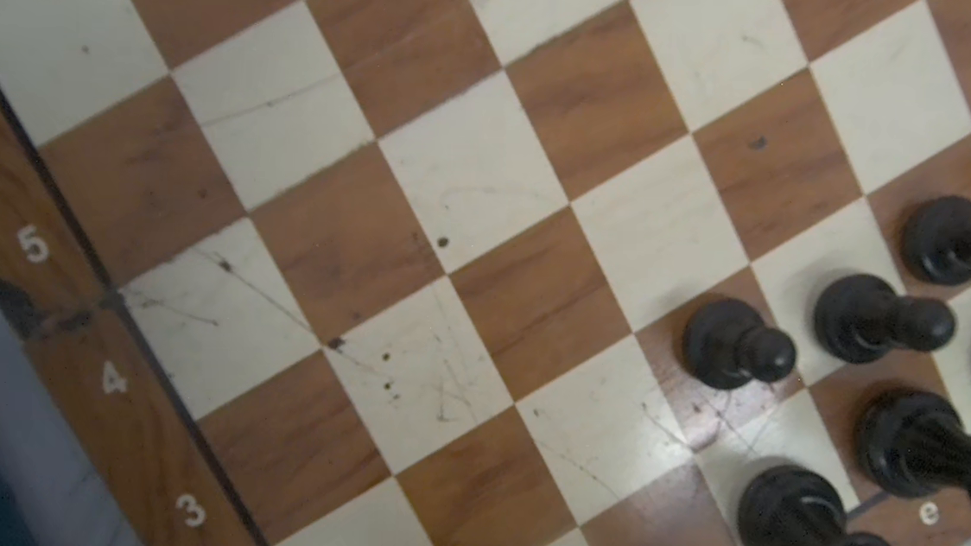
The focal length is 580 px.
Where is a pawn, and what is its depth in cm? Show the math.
Position in the image: (869, 323)
Edges: (813, 327), (943, 303)
Span in pixels = √((943 − 813)² + (327 − 303)²) = 132 px
Real span ≈ 2.3 cm
Depth = focal length × real span ÷ span in pixels = 580 × 2.3 ÷ 132 = 10.1 cm
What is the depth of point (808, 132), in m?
0.11
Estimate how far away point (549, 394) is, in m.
0.11
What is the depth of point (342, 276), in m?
0.10
